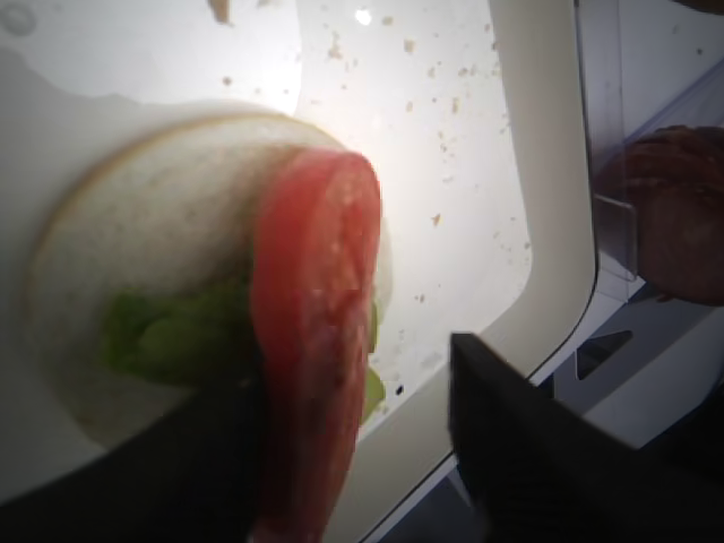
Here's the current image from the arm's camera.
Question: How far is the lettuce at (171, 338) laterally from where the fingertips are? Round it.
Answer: 4cm to the left

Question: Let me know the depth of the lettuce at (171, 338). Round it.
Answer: 12cm

